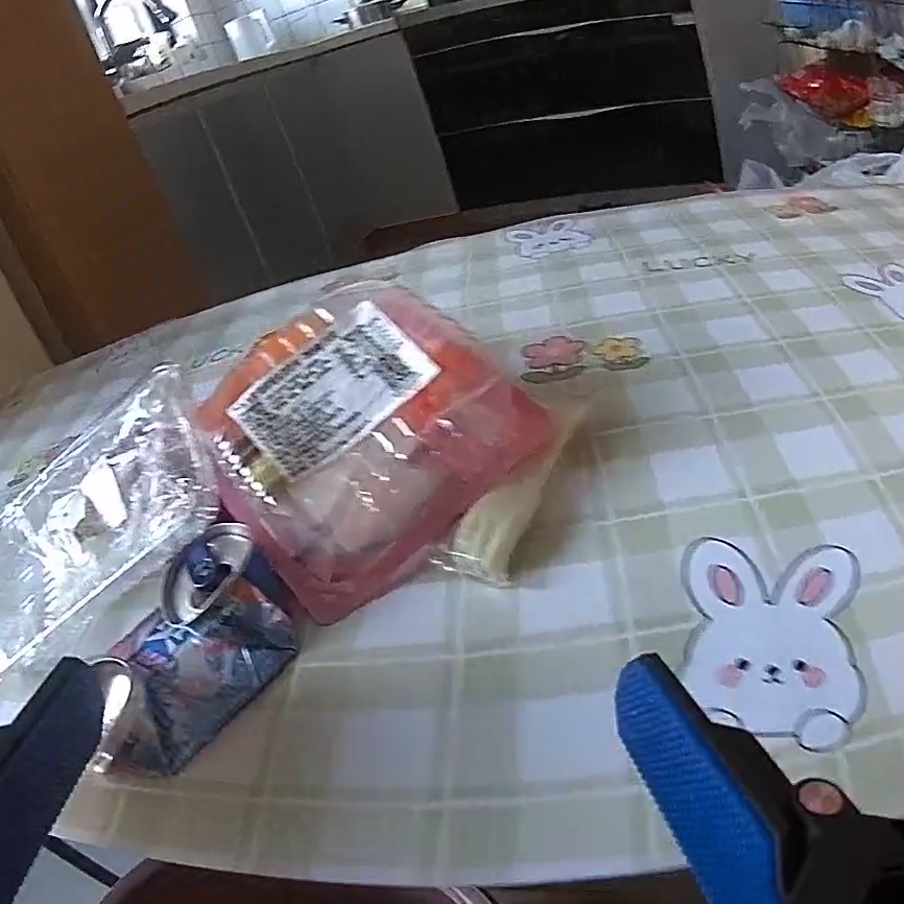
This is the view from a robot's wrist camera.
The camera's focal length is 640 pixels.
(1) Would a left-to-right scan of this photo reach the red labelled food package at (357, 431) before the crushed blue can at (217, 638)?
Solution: no
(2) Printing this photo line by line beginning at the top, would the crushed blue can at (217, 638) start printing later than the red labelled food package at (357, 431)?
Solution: yes
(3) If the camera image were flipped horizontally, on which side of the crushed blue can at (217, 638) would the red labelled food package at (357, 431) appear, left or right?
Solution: left
